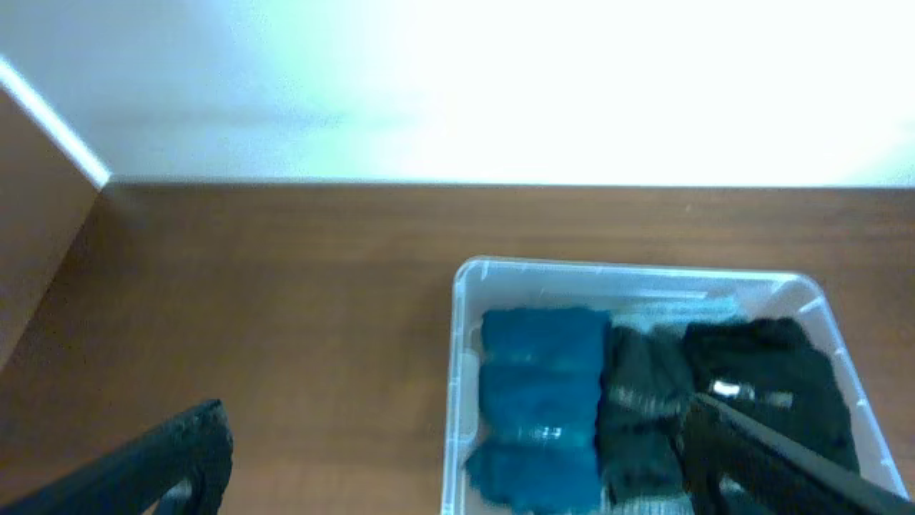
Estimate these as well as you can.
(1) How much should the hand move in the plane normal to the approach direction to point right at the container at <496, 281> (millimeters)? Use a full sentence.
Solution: The in-plane displacement from the gripper axis to the container at <496, 281> amounts to 40 millimeters to the right and 182 millimeters down.
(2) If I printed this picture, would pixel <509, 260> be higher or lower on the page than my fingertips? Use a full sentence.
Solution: Pixel <509, 260> is higher in the picture.
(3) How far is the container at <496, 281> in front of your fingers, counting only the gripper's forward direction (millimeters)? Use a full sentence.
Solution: To be level with the container, the gripper must still advance 390 millimeters.
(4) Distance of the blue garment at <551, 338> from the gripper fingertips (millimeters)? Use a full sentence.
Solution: The straight-line distance between the gripper tips and the blue garment at <551, 338> is 385 millimeters.
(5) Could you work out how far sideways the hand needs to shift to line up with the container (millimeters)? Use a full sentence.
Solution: The horizontal offset in the image from the tool tip to the container is 40 millimeters to the right.
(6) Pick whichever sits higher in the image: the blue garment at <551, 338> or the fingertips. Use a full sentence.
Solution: In the image, the blue garment at <551, 338> appears higher than the fingertips.
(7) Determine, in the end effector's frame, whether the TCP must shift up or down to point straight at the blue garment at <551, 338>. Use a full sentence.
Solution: To aim directly at the blue garment at <551, 338>, the end effector must shift, in its own frame, down.
